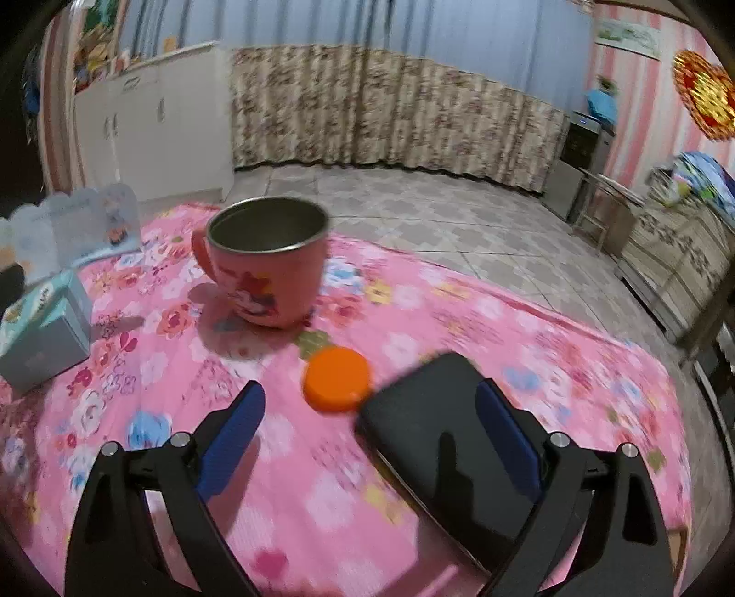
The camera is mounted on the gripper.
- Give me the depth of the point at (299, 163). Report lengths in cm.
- 197 cm
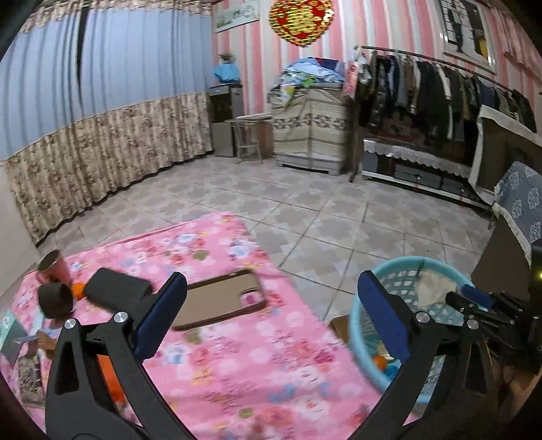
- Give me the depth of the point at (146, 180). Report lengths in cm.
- 223 cm
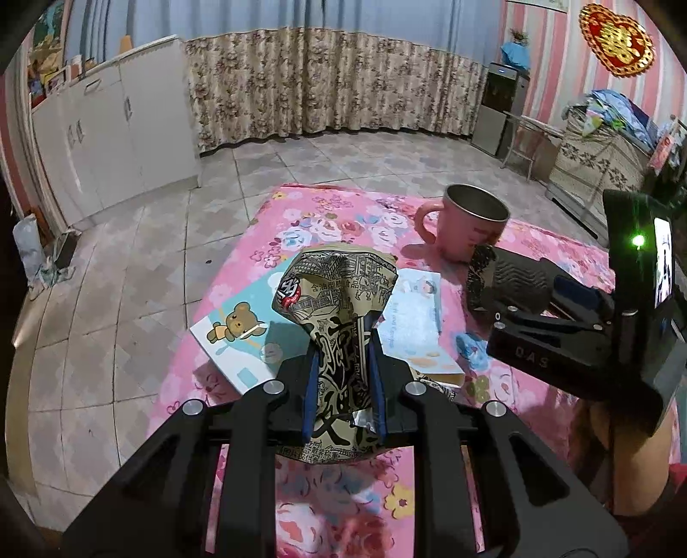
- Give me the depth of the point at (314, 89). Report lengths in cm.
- 169 cm
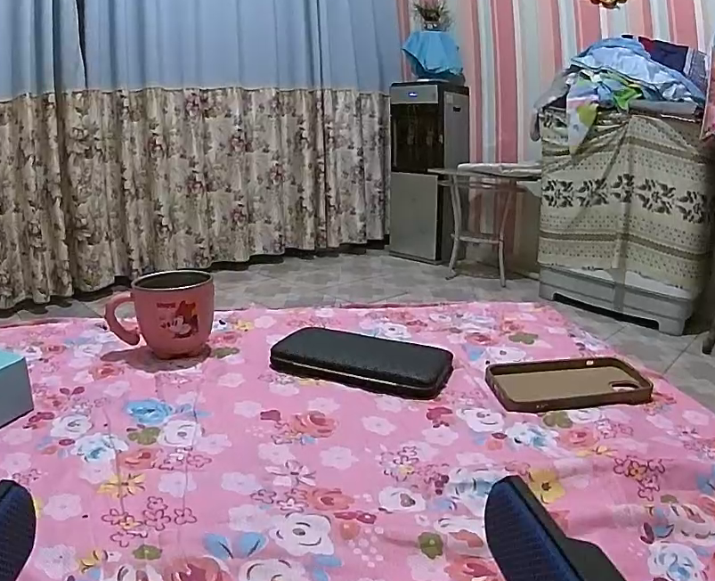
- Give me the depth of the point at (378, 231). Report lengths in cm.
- 338 cm
